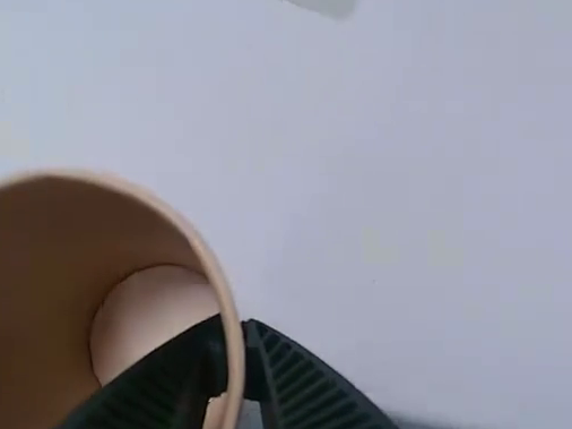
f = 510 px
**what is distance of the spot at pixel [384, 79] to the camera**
285 mm

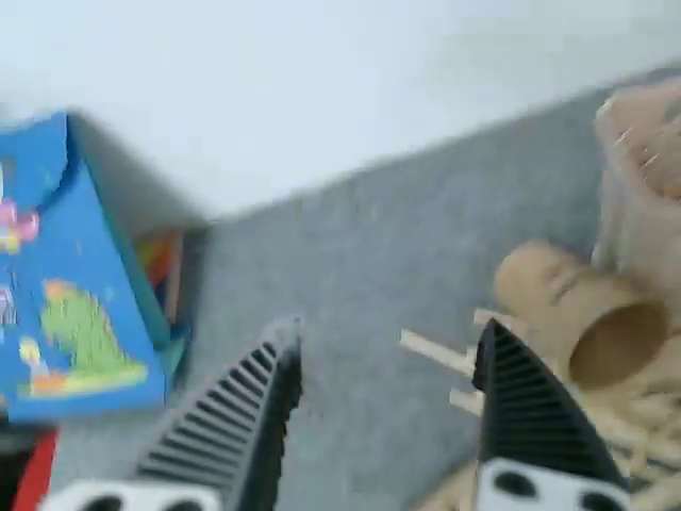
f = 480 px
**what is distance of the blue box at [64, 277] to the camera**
425 mm

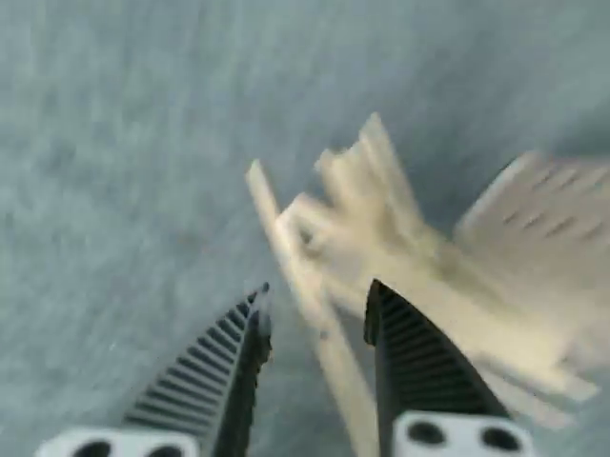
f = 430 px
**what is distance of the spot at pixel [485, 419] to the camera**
75 mm

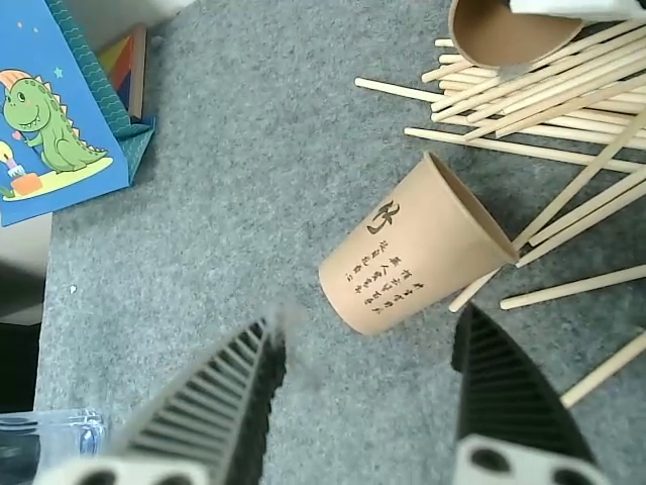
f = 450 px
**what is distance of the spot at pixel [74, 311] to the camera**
439 mm

